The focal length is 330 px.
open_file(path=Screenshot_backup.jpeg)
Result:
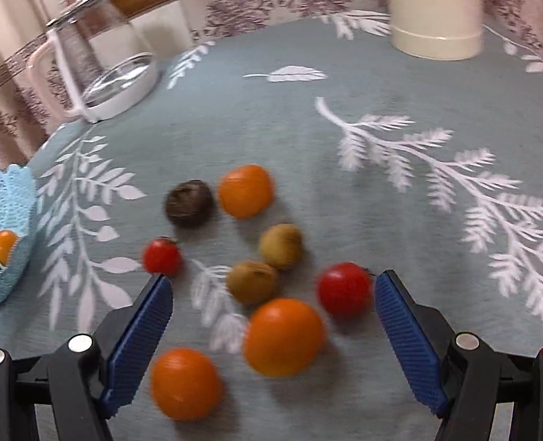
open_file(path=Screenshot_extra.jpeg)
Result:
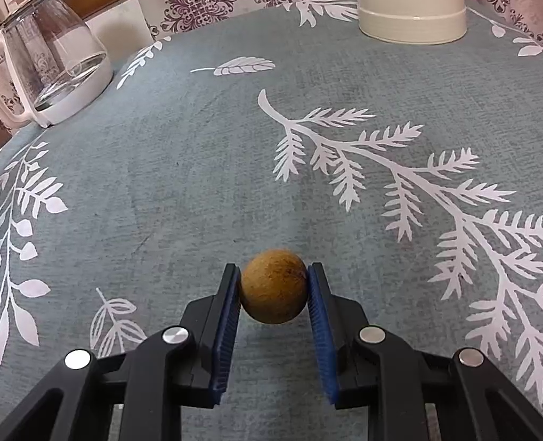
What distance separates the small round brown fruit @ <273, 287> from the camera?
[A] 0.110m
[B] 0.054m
[A]
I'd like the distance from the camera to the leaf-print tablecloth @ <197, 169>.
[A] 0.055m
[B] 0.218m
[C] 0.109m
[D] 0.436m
[B]
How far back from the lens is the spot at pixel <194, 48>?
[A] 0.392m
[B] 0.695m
[A]
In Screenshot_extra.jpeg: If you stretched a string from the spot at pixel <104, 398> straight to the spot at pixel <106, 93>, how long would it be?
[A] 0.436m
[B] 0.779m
[A]
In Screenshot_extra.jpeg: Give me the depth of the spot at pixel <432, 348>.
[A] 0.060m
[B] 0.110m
[B]
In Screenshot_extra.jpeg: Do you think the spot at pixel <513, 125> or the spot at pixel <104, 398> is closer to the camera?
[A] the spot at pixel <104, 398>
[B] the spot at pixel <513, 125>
[A]
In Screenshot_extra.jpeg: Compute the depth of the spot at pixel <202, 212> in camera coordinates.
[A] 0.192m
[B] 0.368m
[A]
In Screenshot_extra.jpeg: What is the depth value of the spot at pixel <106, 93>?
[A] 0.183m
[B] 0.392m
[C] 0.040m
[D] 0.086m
[B]
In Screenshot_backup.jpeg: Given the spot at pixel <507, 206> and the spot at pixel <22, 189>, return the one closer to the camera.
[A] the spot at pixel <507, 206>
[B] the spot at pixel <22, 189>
[A]
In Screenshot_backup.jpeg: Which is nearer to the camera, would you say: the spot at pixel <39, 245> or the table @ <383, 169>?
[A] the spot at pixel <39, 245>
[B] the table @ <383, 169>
[B]
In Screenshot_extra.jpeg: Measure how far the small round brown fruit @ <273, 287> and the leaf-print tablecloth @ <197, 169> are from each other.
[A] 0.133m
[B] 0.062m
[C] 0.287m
[A]
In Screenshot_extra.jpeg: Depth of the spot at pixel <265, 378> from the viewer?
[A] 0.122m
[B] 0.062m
[A]
